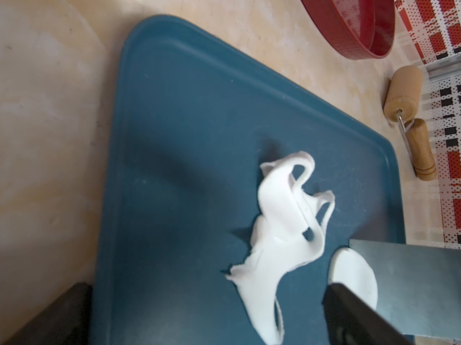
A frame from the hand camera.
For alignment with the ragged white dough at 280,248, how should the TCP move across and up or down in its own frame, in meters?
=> right: 0.048 / down: 0.031
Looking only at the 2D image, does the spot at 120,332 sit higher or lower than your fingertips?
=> lower
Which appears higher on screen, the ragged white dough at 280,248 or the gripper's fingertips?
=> the ragged white dough at 280,248
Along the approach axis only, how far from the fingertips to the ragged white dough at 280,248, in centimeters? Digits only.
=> 5.5
